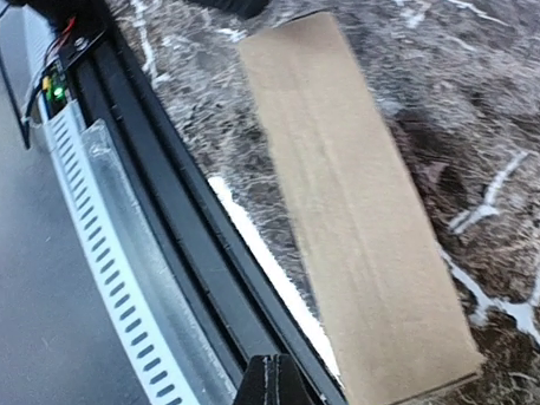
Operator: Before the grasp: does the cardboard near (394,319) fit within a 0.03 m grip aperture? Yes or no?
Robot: No
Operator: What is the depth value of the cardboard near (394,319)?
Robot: ~5.3 in
